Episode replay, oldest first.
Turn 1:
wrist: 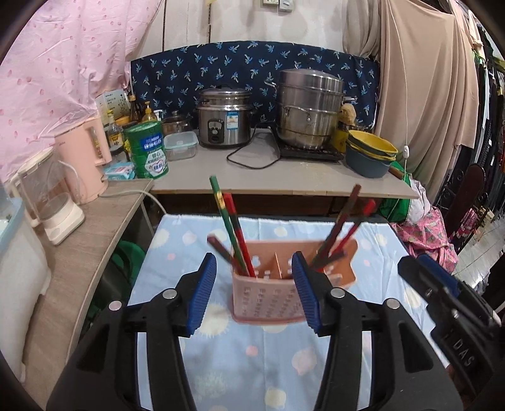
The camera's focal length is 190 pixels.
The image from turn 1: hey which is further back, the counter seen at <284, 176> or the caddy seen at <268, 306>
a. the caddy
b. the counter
b
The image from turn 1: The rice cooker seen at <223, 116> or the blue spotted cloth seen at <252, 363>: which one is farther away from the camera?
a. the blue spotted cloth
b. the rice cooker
b
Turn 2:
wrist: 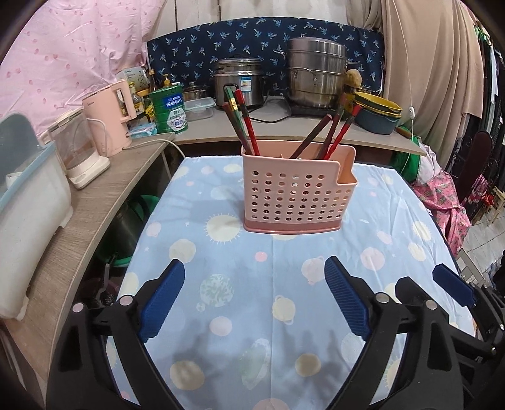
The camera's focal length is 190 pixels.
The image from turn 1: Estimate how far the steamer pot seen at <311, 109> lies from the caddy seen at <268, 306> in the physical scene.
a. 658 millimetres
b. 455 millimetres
a
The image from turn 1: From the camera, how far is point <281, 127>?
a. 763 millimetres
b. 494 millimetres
a
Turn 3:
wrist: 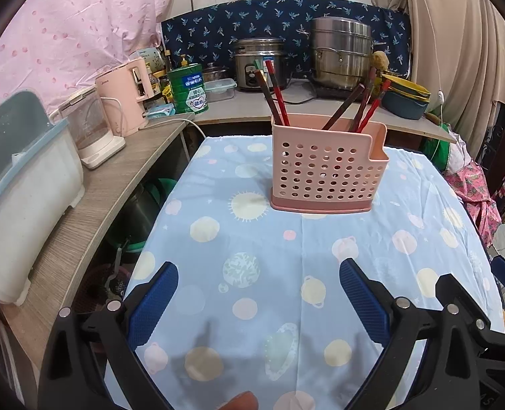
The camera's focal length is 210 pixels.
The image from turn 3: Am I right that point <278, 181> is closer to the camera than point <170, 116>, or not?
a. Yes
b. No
a
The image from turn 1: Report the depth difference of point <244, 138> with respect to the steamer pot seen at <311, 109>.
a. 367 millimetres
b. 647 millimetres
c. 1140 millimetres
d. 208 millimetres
d
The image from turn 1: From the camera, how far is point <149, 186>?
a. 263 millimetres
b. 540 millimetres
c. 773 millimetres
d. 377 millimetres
b
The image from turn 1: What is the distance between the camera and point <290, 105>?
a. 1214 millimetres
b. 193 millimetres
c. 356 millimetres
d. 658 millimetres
d
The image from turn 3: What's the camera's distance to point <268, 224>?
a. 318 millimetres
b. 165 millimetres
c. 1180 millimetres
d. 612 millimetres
a
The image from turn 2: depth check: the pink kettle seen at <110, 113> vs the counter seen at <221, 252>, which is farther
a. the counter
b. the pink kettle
b
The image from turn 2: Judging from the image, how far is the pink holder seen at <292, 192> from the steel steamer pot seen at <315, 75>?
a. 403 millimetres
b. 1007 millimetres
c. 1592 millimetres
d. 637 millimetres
d
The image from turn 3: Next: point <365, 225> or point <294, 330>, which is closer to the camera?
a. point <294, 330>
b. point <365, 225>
a
